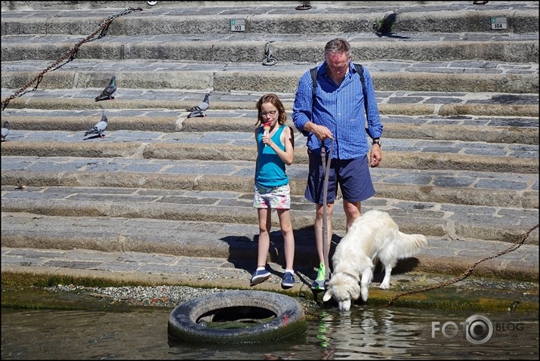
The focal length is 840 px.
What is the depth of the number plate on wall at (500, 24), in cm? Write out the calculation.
Endpoints: (490, 23), (507, 23)
Real span ≈ 24.7 cm
Apparent span = 507 - 490 = 17 px
Distance = focal length · real span / apparent span = 840 · 24.7 / 17 = 1220.5 cm
